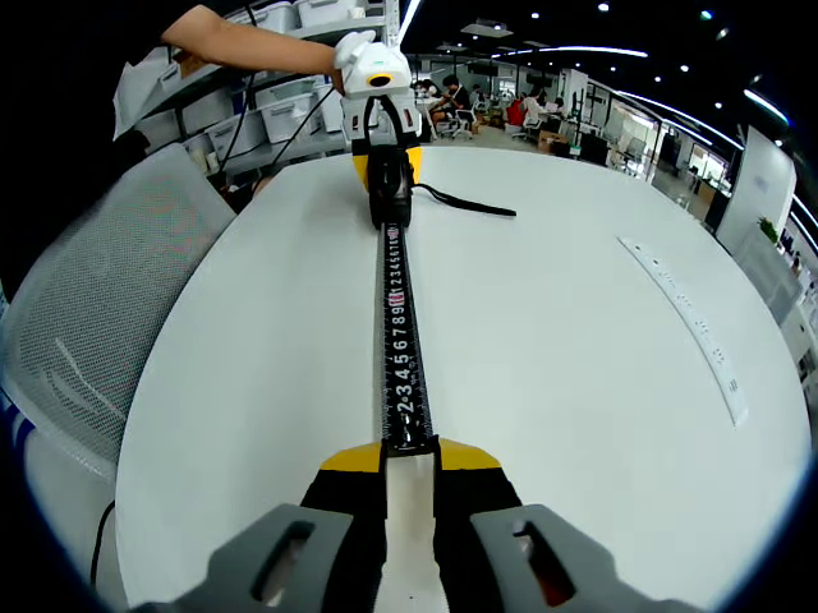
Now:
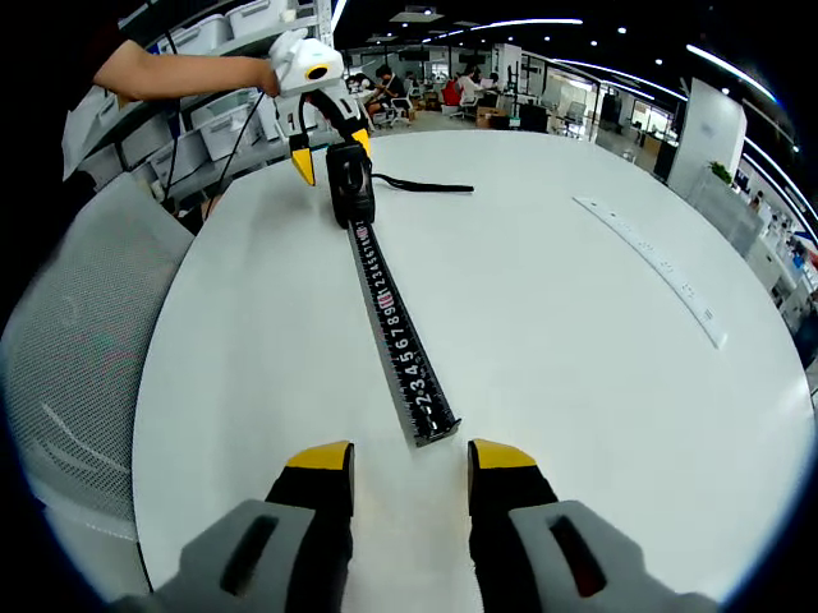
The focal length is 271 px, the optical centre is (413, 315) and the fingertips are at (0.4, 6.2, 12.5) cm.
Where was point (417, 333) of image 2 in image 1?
[419, 338]
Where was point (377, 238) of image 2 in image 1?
[407, 241]
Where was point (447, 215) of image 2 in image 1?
[486, 235]
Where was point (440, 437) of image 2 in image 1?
[413, 452]
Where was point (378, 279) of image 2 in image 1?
[396, 277]
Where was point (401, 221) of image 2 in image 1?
[440, 234]
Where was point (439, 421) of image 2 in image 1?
[415, 434]
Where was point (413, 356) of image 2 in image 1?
[408, 361]
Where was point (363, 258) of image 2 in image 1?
[386, 256]
